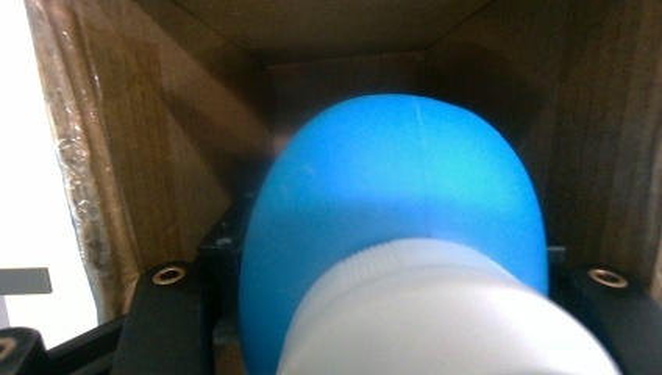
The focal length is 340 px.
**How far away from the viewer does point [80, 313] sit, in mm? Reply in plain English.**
The camera sees point [80, 313] at a depth of 261 mm.

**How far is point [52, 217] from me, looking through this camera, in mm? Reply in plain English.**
Point [52, 217] has a depth from the camera of 245 mm.

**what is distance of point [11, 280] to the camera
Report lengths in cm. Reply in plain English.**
The camera is separated from point [11, 280] by 25.5 cm.

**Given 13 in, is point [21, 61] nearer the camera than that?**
Yes.

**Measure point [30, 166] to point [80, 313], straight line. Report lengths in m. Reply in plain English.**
The segment joining point [30, 166] and point [80, 313] has a length of 0.116 m.

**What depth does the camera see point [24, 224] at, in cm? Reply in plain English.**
The camera is separated from point [24, 224] by 24.6 cm.

